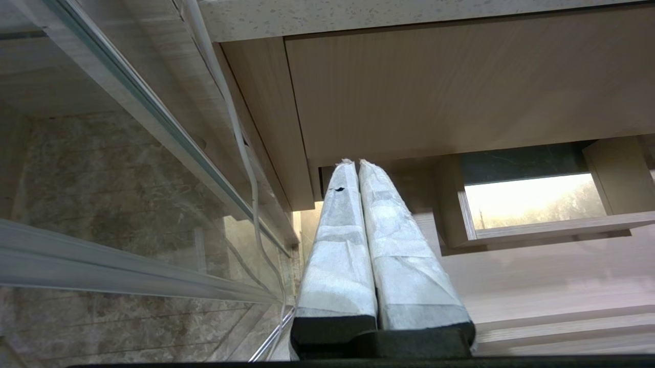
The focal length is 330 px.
What depth does the camera see the surface at (x=401, y=27) at? 30.9 centimeters
Using depth, how far is the surface at (x=422, y=130) from the surface at (x=535, y=135)? 22.1 centimeters
How far is the surface at (x=494, y=252) from me, looking through this camera? 72.8 centimeters
Estimate depth: the surface at (x=632, y=308). 62.8 centimeters
